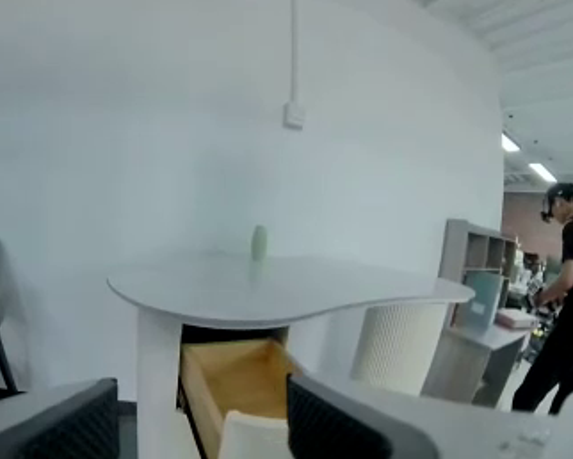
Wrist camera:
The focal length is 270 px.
In this image, the depth of the drawer @ (242, 392) is roughly 20.3 inches.
The camera is separated from the point at (50, 310) by 27.2 inches.
Comparing the point at (223, 57) and the point at (404, 64), the more distant object is the point at (404, 64).
In this image, the depth of the point at (351, 63) is roughly 48.5 inches.
The point at (260, 61) lies at roughly 39.9 inches from the camera.
The camera depth at the point at (152, 152) is 33.0 inches.
Seen from the camera, the point at (9, 66) lies at a depth of 21.4 inches.
